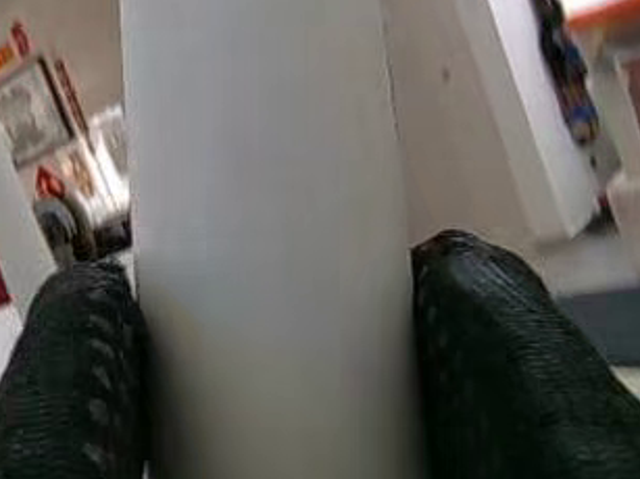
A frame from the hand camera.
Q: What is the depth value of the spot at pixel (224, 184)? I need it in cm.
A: 8
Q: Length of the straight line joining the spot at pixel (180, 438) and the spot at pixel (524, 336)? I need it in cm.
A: 3
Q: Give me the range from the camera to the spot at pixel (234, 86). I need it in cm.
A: 8
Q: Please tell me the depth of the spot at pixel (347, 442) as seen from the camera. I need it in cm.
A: 8
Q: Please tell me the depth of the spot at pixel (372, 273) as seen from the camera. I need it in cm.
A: 9
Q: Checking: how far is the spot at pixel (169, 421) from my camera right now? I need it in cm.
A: 8
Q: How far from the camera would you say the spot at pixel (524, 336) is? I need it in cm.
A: 7
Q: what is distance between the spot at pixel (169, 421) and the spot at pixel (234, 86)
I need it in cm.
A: 3
